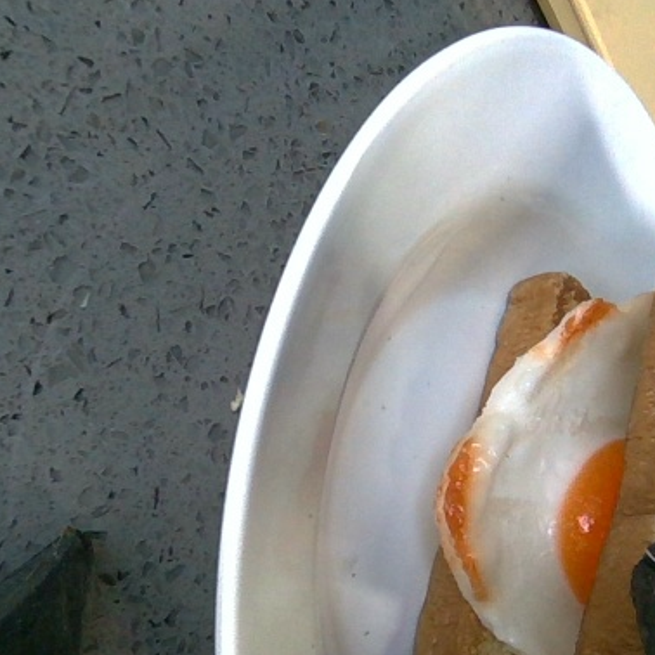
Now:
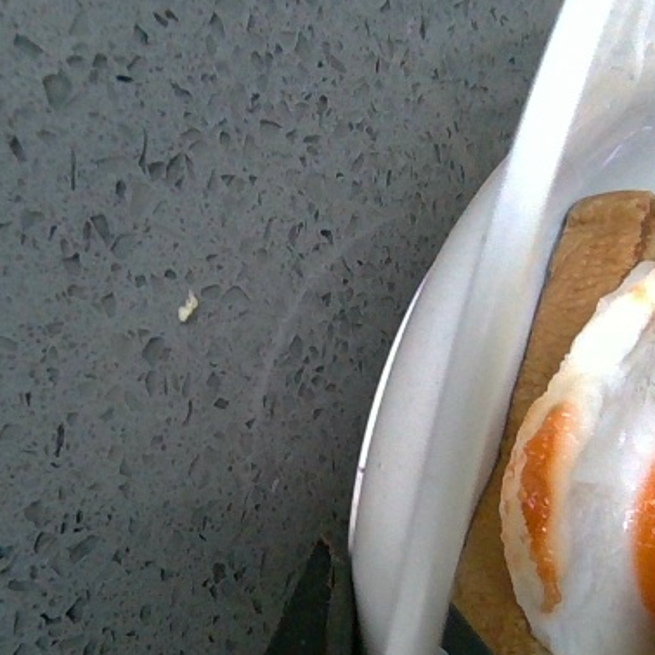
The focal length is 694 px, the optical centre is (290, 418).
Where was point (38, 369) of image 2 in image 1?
[141, 451]
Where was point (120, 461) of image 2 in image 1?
[196, 511]
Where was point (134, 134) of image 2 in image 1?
[195, 290]
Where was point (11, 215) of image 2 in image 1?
[122, 353]
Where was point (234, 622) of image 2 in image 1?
hidden
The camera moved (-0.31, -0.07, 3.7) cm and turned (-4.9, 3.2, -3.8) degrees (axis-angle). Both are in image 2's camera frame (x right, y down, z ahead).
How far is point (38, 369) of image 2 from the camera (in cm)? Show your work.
Same point in image 1: (141, 451)
Lens distortion: small
With the camera's turn undone = (141, 451) rotated by (4.9, -3.2, 3.8) degrees = (100, 380)
Disparity in x = 100 − 38 = 62 px
Pixels from centre = 100 − 290 = -190 px
Depth = (focal length × move right − pixels from centre × move ahead) ÷ disparity = (694 × (-0.31) − (-190) × 3.7) ÷ 62 = (-215.14 − (-703)) ÷ 62 = 487.86 ÷ 62 = 7.9 cm
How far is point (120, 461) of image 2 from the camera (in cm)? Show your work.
Same point in image 1: (196, 511)
Lens distortion: small
With the camera's turn undone = (196, 511) rotated by (4.9, -3.2, 3.8) degrees = (153, 444)
Disparity in x = 153 − 120 = 33 px
Pixels from centre = 153 − 290 = -137 px
Depth = (focal length × move right − pixels from centre × move ahead) ÷ disparity = (694 × (-0.31) − (-137) × 3.7) ÷ 33 = (-215.14 − (-506.9)) ÷ 33 = 291.76 ÷ 33 = 8.8 cm
